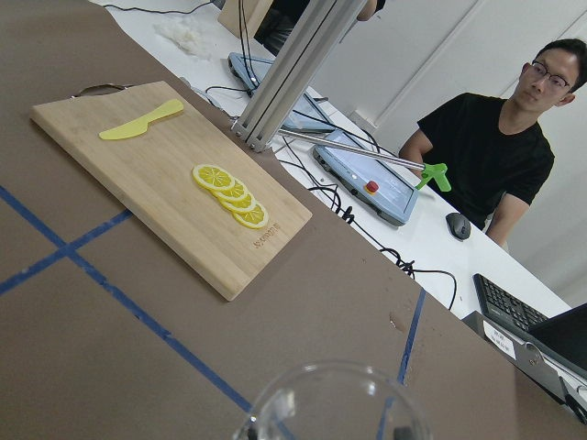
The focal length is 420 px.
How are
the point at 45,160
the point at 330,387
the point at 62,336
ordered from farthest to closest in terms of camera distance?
1. the point at 45,160
2. the point at 62,336
3. the point at 330,387

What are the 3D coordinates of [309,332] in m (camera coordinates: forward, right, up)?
(0.531, 0.019, -0.143)

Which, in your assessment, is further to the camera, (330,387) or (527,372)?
(527,372)

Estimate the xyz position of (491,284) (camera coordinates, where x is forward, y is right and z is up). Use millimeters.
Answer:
(1109, 514, -173)

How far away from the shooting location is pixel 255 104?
0.687 meters

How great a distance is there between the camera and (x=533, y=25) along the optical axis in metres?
2.093

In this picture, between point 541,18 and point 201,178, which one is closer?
point 201,178

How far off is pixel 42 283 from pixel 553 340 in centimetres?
82.0

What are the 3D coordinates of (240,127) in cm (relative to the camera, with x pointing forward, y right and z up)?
(71.2, -9.0, 15.2)

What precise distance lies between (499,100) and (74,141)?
5.047ft

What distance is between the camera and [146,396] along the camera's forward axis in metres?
0.373

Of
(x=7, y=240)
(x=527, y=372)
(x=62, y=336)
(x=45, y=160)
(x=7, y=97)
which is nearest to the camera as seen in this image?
(x=62, y=336)

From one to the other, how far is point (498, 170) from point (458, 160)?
0.482ft

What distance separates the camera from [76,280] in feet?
1.340

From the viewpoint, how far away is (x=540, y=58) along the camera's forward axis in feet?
4.447

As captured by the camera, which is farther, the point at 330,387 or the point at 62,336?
the point at 62,336

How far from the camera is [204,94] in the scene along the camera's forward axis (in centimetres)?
96.4

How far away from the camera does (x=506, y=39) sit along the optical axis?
2162 millimetres

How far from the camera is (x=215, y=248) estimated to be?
51.1cm

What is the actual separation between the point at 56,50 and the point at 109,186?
0.275 meters

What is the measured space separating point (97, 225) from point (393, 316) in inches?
16.95

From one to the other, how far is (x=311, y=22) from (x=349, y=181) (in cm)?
48.2

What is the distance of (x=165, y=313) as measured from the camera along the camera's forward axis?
17.24 inches
